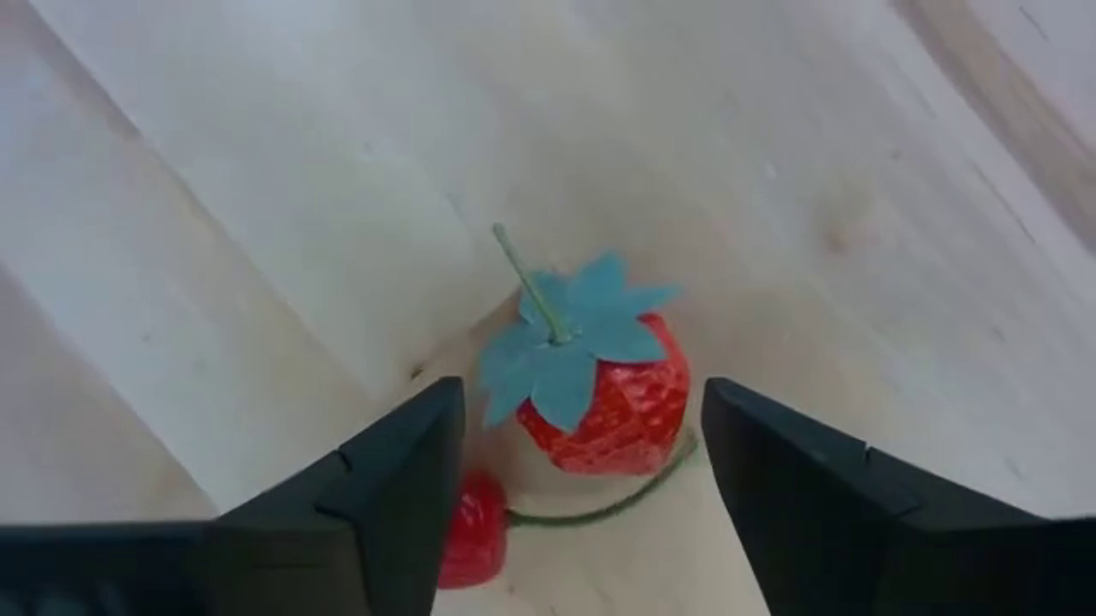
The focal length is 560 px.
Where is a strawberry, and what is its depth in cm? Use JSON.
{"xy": [603, 385], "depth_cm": 9.8}
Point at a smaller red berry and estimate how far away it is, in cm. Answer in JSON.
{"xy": [471, 529], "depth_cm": 10.8}
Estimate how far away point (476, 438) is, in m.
0.125
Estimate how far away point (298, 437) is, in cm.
13.1
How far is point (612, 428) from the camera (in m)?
0.099
